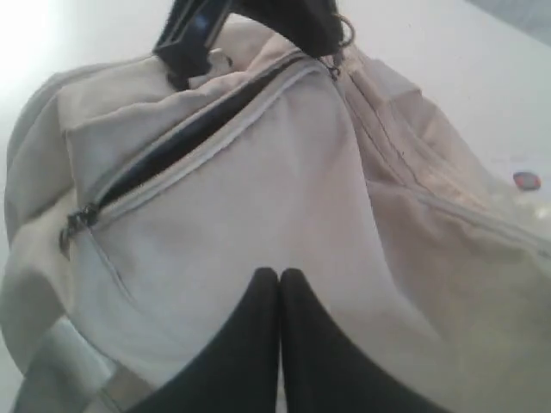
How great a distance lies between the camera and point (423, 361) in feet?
0.966

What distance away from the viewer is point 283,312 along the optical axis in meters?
0.093

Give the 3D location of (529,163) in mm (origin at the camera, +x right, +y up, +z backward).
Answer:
(278, 29, -469)

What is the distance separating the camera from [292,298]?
0.097 m

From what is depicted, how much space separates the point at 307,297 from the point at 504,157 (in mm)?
454

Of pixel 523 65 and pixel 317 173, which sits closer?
pixel 317 173

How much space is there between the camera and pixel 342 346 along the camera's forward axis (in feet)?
0.259

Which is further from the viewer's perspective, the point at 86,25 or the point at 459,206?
the point at 86,25

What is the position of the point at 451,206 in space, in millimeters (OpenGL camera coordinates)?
(130, -12, -315)

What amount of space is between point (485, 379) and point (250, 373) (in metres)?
0.283

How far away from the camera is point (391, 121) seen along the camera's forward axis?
344 mm

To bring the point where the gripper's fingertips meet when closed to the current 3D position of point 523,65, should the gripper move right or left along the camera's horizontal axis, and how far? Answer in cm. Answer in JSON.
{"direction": "right", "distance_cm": 32.5}

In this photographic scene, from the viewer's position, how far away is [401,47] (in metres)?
0.577

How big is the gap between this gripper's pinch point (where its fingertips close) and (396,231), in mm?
238

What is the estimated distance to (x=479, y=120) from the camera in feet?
1.657

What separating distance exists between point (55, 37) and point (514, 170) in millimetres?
575

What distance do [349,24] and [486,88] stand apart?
0.648ft

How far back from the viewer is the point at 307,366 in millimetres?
71

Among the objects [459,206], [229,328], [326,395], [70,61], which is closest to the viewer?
[326,395]

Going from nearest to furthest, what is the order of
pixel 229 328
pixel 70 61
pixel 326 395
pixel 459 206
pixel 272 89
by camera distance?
pixel 326 395, pixel 229 328, pixel 272 89, pixel 459 206, pixel 70 61

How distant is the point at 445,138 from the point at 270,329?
1.037 ft

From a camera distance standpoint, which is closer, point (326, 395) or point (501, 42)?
point (326, 395)

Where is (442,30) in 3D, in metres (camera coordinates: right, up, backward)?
(0.234, 0.224, -0.600)

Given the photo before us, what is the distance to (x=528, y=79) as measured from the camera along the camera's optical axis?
548 mm

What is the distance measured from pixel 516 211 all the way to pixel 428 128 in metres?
0.147

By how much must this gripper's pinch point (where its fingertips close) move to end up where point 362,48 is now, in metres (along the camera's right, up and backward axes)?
(0.117, 0.224, -0.454)

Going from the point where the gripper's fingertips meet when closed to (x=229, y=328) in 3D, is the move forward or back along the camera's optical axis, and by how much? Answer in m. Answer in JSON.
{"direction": "back", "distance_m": 0.037}
